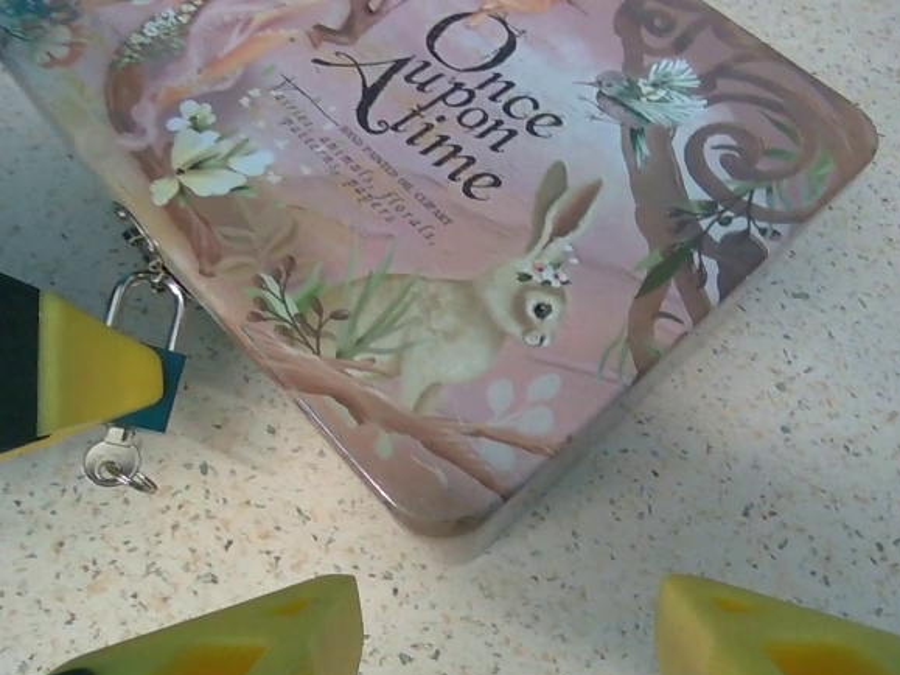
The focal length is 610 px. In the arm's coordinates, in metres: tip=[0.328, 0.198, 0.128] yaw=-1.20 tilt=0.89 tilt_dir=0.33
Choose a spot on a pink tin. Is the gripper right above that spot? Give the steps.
Pink tin: at (512, 234)
Where the gripper would land: (491, 633)
Error right in the picture ≈ 0.004 m
Error up in the picture ≈ 0.092 m
Picture right, in the arm's axes = (cos(yaw), sin(yaw)) = (cos(-1.20), sin(-1.20)) = (0.362, -0.932)
Picture up, in the arm's axes = (-sin(yaw), cos(yaw)) = (0.932, 0.362)
Move = error right * picture right + error up * picture up = 0.004 * (0.362, -0.932) + 0.092 * (0.932, 0.362) = (0.087, 0.030) m
New position = tip + move = (0.328, 0.198) + (0.087, 0.030) = (0.415, 0.228) m
Distance to move = sqrt(0.087^2 + 0.030^2) = 0.092 m
Lined up (within 0.02 m)? 0.092 >= 0.02, so no
